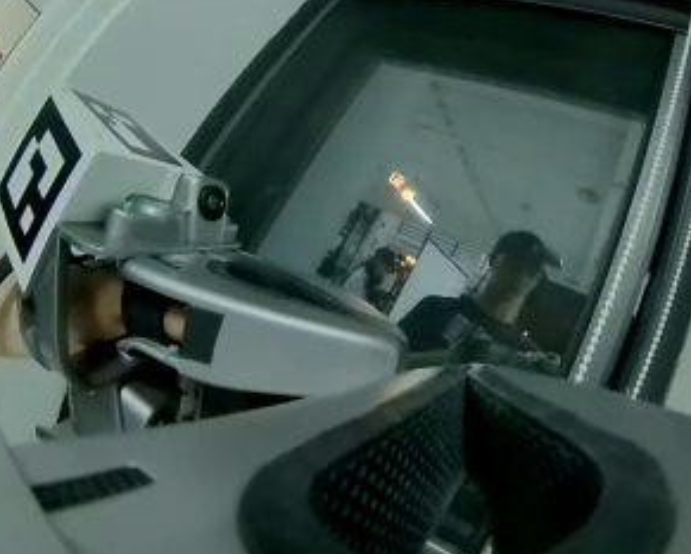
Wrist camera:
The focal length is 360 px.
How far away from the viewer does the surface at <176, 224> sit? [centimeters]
approx. 17.1 centimeters
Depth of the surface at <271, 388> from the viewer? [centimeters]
approx. 14.4 centimeters
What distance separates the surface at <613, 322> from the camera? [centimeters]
approx. 29.7 centimeters
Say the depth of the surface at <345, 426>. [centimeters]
approx. 8.1 centimeters
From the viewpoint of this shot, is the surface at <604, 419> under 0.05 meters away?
no
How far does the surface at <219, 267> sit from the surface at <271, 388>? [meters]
approx. 0.065 meters
